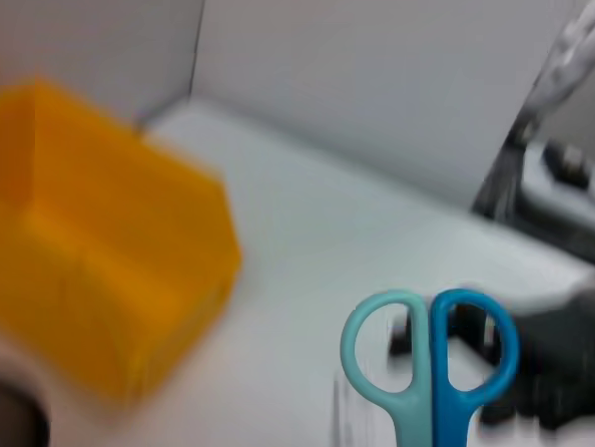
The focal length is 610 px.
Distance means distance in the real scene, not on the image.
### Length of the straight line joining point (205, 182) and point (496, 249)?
39.2 cm.

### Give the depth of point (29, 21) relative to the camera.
49.2 cm.

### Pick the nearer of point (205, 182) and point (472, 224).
Point (205, 182).

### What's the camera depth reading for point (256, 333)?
52.1 cm.

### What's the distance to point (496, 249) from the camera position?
71.0 cm.

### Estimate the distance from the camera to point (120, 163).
49.1 cm.

